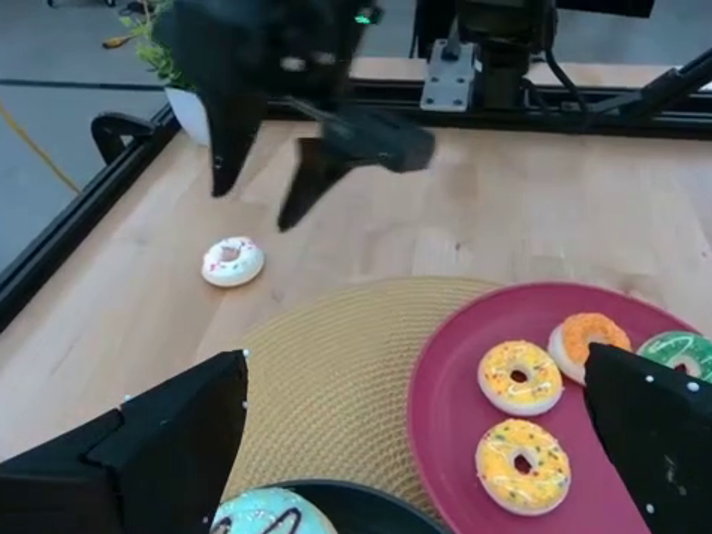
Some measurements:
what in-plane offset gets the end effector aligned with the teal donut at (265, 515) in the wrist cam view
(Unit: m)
Left by 0.056 m, then down by 0.120 m
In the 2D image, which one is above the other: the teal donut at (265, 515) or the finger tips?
The finger tips
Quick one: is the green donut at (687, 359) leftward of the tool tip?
No
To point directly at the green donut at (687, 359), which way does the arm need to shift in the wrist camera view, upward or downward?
Down
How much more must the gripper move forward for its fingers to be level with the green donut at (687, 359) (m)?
0.151 m
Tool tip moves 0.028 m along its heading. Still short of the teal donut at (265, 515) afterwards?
Yes
